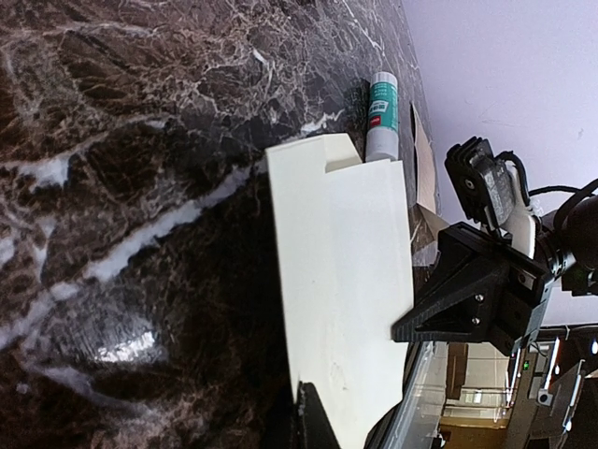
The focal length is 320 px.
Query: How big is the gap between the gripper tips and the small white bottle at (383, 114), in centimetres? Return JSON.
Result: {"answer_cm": 19.6}
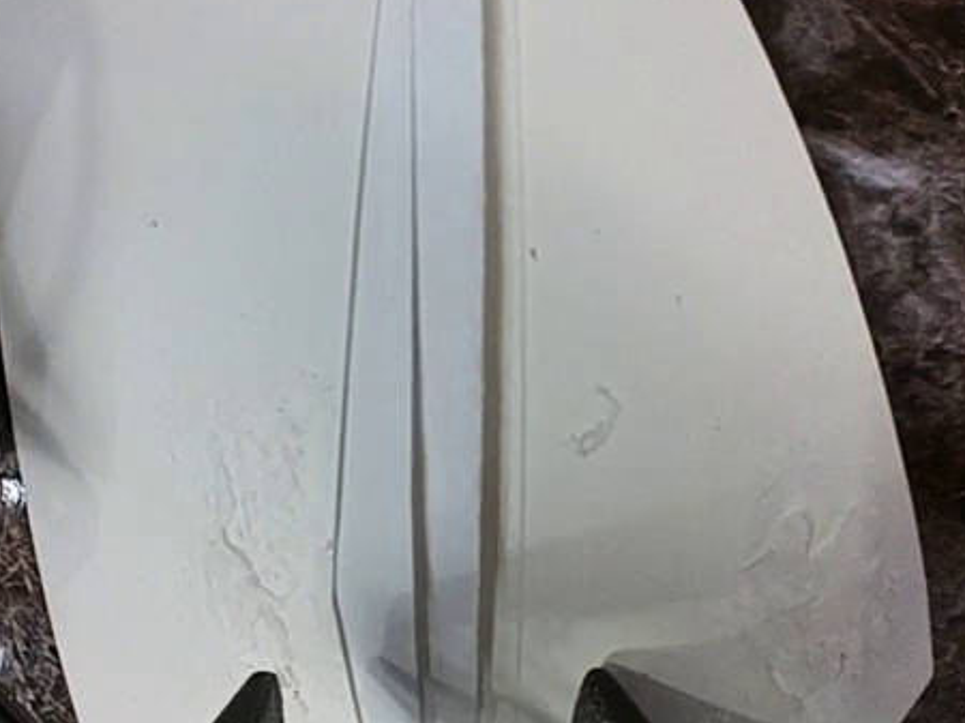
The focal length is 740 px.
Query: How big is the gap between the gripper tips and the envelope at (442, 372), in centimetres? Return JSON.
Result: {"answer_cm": 4.7}
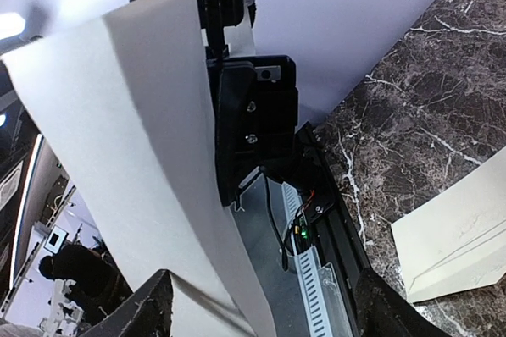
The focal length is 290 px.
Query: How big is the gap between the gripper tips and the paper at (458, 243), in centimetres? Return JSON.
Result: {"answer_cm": 29.2}
